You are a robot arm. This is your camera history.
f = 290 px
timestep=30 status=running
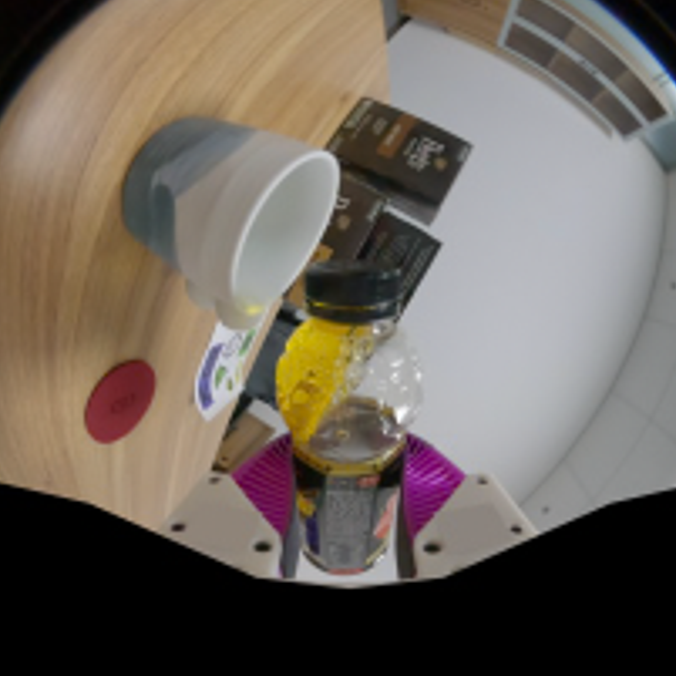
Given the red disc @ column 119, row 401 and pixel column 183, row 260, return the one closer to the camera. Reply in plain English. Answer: Should be pixel column 183, row 260.
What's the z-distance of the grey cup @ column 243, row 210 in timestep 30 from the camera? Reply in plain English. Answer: The grey cup @ column 243, row 210 in timestep 30 sits about 3.6 in away.
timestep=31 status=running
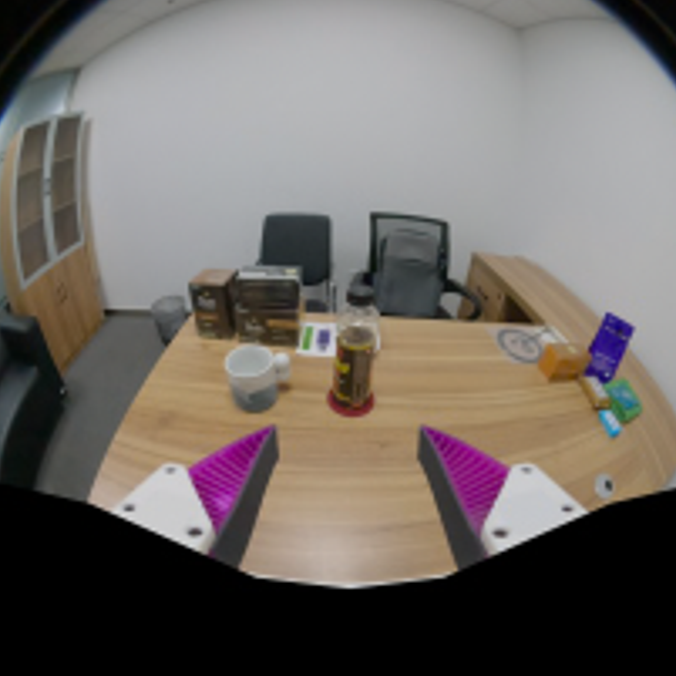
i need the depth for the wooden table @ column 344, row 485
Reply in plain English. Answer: About 16.0 in.
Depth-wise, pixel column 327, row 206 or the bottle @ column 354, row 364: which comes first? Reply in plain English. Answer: Closer: the bottle @ column 354, row 364
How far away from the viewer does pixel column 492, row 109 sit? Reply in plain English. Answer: Depth: 48.1 in.
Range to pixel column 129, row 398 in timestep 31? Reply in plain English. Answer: About 55.6 in.
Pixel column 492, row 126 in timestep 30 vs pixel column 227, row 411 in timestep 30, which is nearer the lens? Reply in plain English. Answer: Pixel column 227, row 411 in timestep 30 is nearer the lens.
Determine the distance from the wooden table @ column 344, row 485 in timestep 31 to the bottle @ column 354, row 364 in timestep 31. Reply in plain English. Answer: The distance is about 7.4 in.
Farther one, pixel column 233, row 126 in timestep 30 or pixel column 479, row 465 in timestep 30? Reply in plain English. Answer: It's pixel column 479, row 465 in timestep 30.
